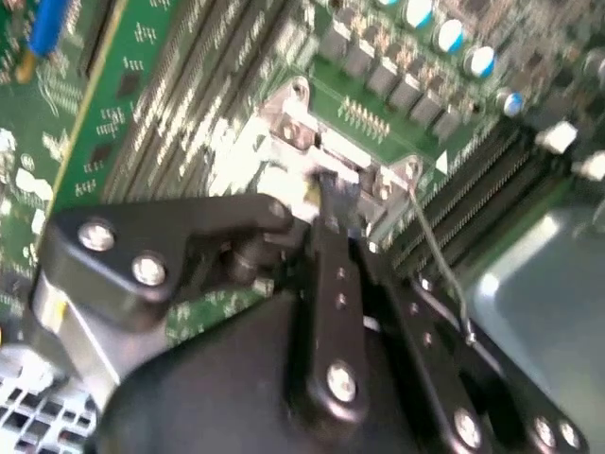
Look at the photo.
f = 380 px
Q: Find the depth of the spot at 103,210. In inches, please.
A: That's 3.0 in.
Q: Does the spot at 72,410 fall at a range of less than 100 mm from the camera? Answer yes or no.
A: No.
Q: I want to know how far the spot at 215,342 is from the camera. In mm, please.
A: The spot at 215,342 sits about 67 mm away.
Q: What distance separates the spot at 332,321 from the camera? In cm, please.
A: 7.5 cm, roughly.
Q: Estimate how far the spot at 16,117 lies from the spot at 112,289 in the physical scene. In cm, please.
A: My estimate is 13.1 cm.
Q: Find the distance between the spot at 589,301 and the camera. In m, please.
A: Roughly 0.133 m.
